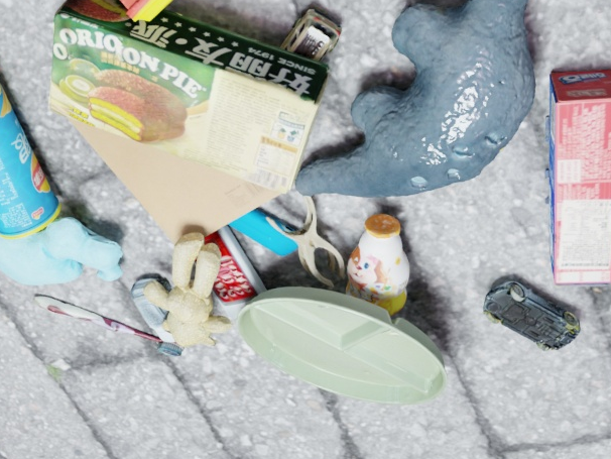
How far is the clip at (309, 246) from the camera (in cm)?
94.1
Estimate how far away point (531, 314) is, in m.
0.938
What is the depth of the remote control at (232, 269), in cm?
100.2
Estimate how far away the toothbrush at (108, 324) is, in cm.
108.7
